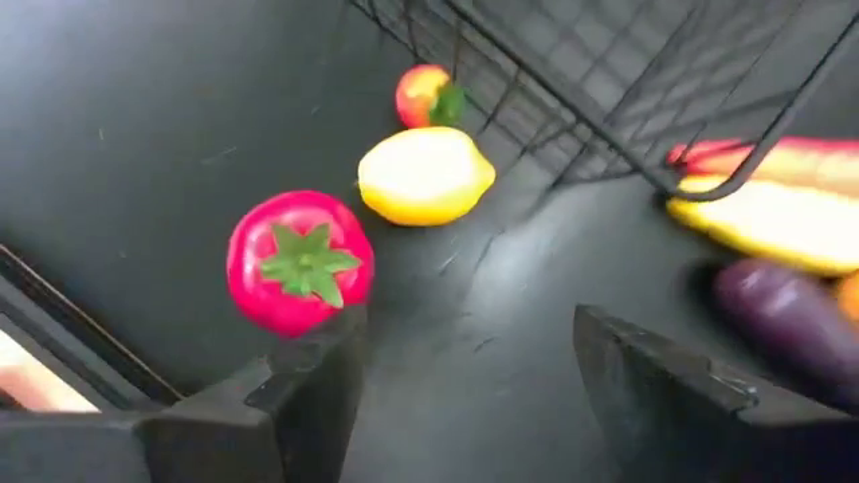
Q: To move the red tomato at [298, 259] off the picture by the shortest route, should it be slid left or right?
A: left
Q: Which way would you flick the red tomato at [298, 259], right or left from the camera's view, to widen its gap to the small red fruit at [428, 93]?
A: left
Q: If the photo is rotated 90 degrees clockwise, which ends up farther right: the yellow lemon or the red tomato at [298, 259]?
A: the yellow lemon
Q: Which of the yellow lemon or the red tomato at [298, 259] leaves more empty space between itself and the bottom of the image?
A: the yellow lemon
